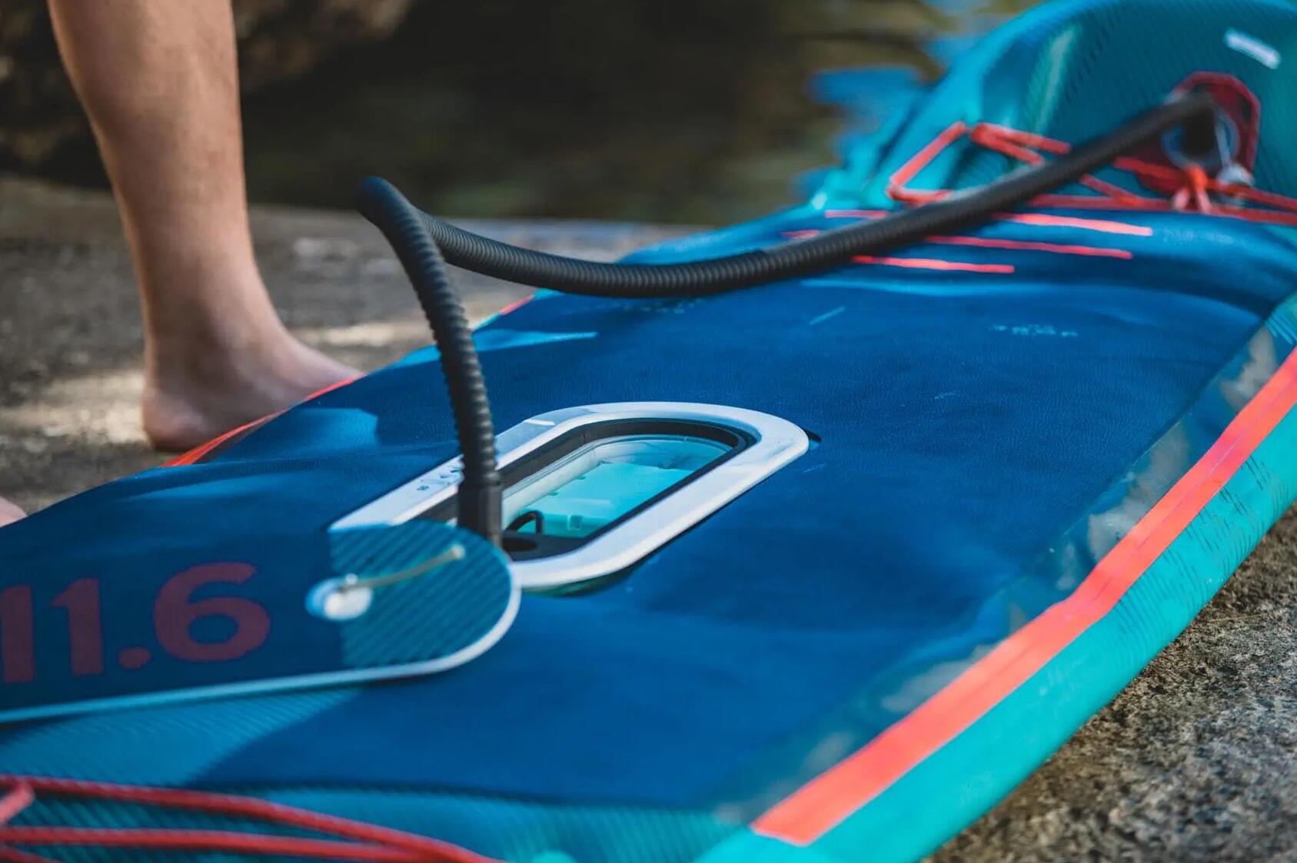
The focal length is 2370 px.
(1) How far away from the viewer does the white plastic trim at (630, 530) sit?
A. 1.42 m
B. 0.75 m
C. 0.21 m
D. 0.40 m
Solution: A. 1.42 m
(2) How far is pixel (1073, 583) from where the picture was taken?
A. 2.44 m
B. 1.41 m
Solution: B. 1.41 m
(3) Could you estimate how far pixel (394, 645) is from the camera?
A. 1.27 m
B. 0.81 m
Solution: A. 1.27 m
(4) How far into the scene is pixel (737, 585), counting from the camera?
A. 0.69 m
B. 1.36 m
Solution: B. 1.36 m
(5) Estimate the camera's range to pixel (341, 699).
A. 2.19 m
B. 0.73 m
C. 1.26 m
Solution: C. 1.26 m
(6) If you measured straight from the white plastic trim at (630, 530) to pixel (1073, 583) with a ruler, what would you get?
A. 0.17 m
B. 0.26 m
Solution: B. 0.26 m
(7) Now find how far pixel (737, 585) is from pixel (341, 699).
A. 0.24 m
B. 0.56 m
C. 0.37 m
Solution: A. 0.24 m
